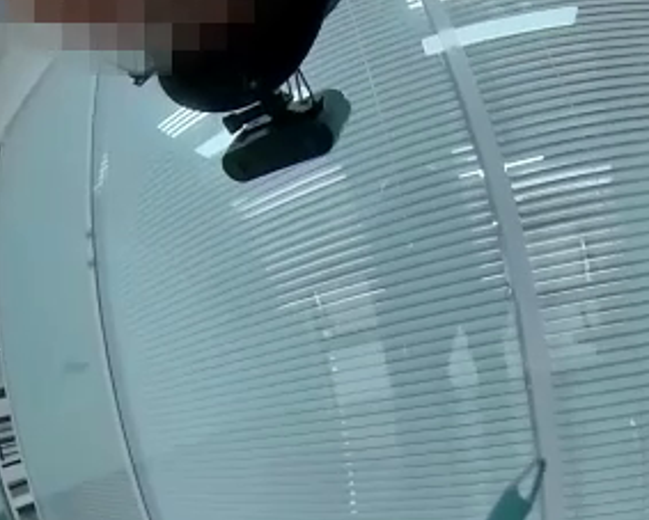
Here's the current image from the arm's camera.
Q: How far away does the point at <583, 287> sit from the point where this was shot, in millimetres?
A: about 450 millimetres
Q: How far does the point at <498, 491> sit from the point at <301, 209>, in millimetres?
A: about 618 millimetres
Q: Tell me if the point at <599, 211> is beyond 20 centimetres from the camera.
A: yes
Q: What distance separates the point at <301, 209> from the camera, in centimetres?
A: about 67.6 centimetres
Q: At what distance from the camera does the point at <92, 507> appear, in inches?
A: about 34.6 inches
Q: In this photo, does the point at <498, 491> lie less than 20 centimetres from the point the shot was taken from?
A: no
